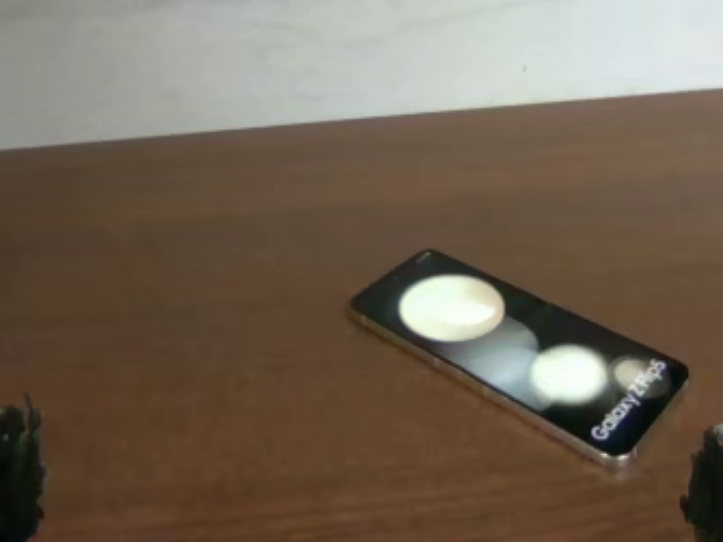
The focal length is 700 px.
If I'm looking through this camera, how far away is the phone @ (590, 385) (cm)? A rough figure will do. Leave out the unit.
32
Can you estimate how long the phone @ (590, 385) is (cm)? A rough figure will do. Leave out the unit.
17
